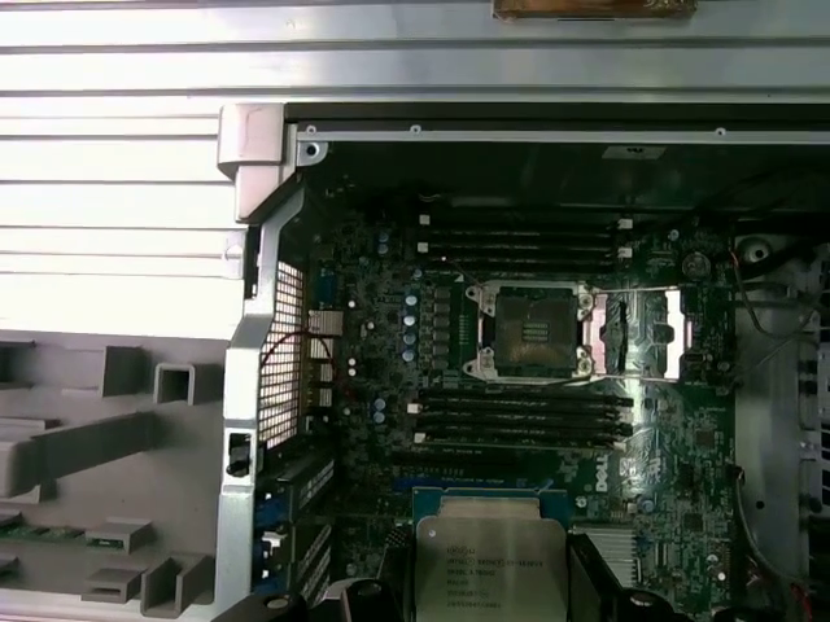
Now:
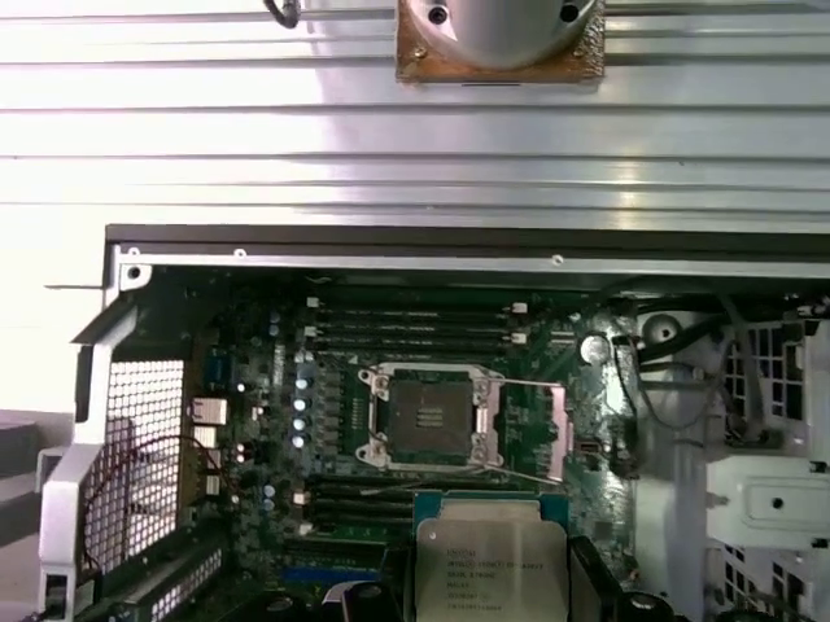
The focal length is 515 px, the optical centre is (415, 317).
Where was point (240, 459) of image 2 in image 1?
[351, 372]
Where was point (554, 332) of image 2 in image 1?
[654, 251]
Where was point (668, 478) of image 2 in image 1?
[764, 392]
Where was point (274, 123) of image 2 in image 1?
[373, 57]
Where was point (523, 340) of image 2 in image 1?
[629, 254]
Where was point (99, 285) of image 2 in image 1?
[277, 161]
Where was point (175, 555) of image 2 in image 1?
[302, 455]
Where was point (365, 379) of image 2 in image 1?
[471, 296]
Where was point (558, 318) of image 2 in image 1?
[658, 237]
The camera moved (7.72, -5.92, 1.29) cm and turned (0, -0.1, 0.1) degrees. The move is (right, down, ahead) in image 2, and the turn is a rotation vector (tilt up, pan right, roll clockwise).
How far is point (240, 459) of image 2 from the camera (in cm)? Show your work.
Match in image 1: (351, 372)
Lens distortion: small
With the camera's turn undone = (351, 372) rotated by (0, 0.1, -0.1) degrees = (352, 372)
Shift in x = 352 - 240 = 112 px
Pixels from centre = 352 - 415 = -63 px
Depth = (focal length · move right - pixels from centre · move ahead) / shift = (515 · 7.72 - (-63) · 1.29) / 112 = (3975.8 - (-81.27)) / 112 = 4057.07 / 112 = 36.2 cm
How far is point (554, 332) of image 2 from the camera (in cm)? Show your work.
Match in image 1: (654, 251)
Lens distortion: small
With the camera's turn undone = (654, 251) rotated by (0, 0.1, -0.1) degrees = (655, 251)
Shift in x = 655 - 554 = 101 px
Pixels from centre = 655 - 415 = 240 px
Depth = (focal length · move right - pixels from centre · move ahead) / shift = (515 · 7.72 - 240 · 1.29) / 101 = (3975.8 - 309.6) / 101 = 3666.2 / 101 = 36.3 cm
